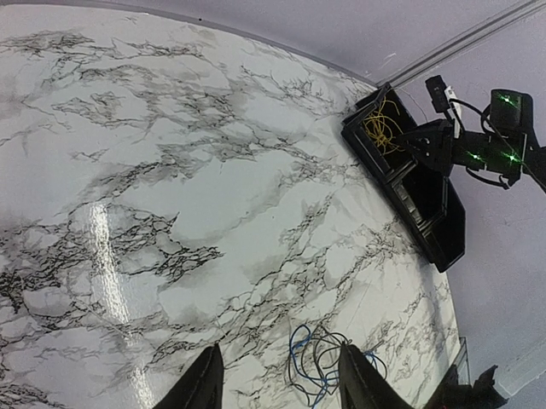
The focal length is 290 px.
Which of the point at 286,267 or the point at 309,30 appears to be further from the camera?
the point at 309,30

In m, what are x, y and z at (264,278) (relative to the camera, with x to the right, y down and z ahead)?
(-0.014, 0.070, 0.292)

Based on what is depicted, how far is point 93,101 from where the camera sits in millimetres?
226

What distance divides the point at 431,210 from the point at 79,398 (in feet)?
1.91

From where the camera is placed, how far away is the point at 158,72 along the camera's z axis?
0.28 m

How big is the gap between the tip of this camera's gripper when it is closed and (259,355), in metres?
0.19

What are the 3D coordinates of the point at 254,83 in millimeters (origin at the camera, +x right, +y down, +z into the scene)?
(-33, -176, 375)

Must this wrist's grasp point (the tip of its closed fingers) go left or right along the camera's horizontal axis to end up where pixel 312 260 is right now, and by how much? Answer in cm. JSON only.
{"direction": "right", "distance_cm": 4.0}

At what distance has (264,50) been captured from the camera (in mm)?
414

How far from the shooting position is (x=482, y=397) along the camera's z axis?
371mm

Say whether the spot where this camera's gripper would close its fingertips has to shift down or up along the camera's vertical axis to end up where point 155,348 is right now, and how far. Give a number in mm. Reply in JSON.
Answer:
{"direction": "down", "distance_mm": 60}

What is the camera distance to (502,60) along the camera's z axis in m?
0.48

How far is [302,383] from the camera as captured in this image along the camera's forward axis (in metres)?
0.28

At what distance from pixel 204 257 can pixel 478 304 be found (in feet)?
2.29

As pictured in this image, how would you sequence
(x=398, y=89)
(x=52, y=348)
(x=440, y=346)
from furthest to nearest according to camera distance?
1. (x=398, y=89)
2. (x=440, y=346)
3. (x=52, y=348)

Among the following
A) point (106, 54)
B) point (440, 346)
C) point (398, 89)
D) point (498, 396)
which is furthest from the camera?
point (398, 89)

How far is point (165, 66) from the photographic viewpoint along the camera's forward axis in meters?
0.29

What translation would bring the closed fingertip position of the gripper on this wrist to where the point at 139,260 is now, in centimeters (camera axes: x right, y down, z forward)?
(-11.7, -1.1, 12.7)

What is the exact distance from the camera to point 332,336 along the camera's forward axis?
1.065ft

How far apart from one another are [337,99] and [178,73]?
1.018 feet

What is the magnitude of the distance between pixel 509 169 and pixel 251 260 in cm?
37.8

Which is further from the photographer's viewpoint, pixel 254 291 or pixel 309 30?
pixel 309 30

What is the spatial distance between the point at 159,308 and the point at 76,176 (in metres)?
0.13

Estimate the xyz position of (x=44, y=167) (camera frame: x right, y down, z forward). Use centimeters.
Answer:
(-19.6, -3.6, 18.5)

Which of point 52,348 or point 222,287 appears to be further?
point 222,287

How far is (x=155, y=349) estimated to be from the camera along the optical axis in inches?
8.01

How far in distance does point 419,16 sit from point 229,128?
48.1 centimetres
